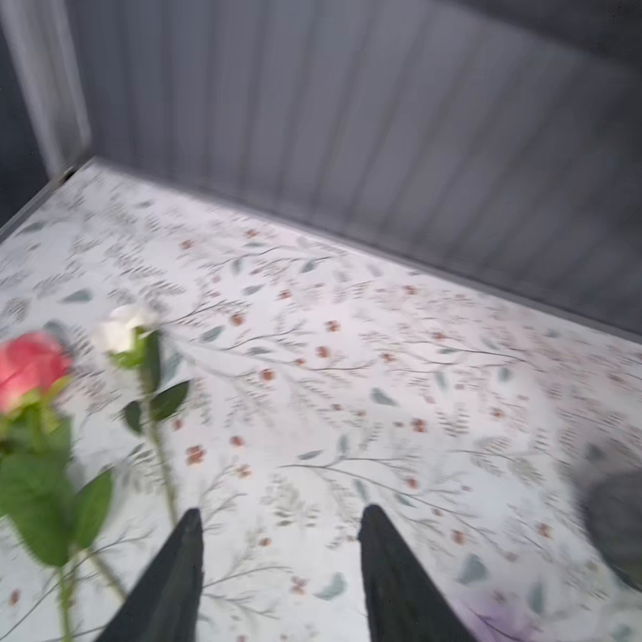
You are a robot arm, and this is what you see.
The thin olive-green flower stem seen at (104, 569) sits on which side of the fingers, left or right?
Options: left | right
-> left
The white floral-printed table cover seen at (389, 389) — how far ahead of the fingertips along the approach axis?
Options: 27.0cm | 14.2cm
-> 27.0cm
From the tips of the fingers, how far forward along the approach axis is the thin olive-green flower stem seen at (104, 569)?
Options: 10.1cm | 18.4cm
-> 10.1cm
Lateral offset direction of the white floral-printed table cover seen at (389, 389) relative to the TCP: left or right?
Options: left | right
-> right
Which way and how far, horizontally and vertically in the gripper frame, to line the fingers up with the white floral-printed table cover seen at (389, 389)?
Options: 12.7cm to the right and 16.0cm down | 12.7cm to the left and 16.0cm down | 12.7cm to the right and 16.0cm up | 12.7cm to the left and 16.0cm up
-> 12.7cm to the right and 16.0cm down
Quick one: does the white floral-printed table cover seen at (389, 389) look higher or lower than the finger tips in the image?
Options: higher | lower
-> higher
